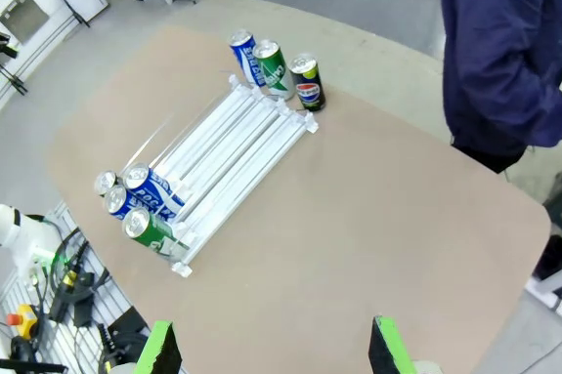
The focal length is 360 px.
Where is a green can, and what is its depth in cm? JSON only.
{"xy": [148, 229], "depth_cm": 52.3}
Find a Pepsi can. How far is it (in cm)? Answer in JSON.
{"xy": [304, 66], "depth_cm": 58.9}
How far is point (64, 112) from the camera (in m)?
2.460
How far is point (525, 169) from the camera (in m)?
1.387
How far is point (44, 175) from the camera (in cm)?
224.4
